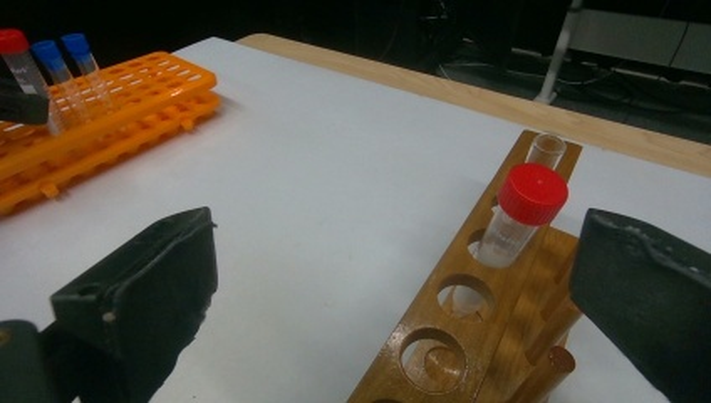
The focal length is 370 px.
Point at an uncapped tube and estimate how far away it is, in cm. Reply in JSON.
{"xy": [547, 150], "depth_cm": 17.2}
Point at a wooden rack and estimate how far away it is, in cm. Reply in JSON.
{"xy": [468, 334], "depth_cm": 13.3}
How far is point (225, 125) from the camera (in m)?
0.409
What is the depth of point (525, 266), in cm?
15.4
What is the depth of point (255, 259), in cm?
27.0
